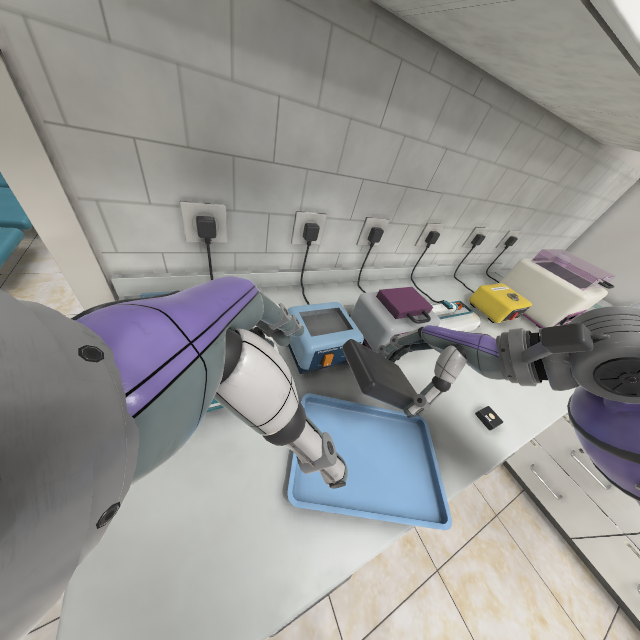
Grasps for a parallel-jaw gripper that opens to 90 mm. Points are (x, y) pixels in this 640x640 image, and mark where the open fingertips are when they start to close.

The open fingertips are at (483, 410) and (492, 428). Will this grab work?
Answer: No

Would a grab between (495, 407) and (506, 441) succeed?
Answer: No

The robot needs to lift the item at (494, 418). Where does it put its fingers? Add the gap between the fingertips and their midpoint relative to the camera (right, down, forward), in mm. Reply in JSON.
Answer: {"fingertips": [[479, 403], [496, 435]], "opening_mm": 70, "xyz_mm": [366, 216, 504]}

